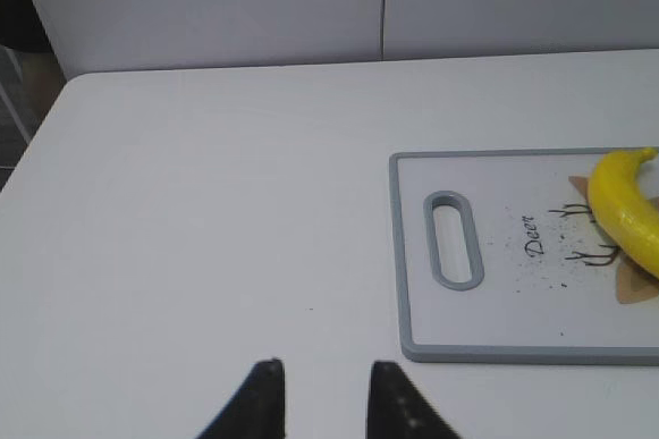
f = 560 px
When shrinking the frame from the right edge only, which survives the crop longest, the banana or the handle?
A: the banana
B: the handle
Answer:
B
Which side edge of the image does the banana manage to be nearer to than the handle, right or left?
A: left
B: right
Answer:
B
